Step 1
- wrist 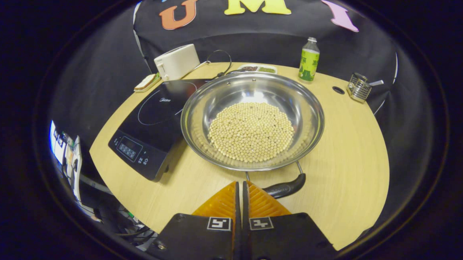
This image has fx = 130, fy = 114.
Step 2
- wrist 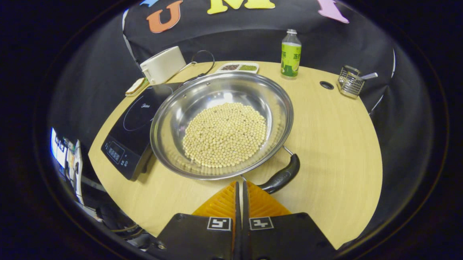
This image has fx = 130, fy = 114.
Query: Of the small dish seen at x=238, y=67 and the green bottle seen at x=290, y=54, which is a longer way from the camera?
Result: I'd go with the small dish.
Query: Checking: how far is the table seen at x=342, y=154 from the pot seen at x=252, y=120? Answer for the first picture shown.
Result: Roughly 22.9 centimetres in a straight line.
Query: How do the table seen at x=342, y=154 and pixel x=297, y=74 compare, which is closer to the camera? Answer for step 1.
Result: The nearer one is the table seen at x=342, y=154.
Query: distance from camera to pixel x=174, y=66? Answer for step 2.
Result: Pixel x=174, y=66 sits about 52.0 centimetres away.
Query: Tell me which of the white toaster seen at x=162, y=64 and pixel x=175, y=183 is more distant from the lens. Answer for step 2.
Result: The white toaster seen at x=162, y=64 is more distant.
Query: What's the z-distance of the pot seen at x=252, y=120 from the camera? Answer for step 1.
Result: I'd say 28.3 centimetres.
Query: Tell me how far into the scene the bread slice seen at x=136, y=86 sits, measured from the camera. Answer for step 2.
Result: Its depth is about 51.8 centimetres.
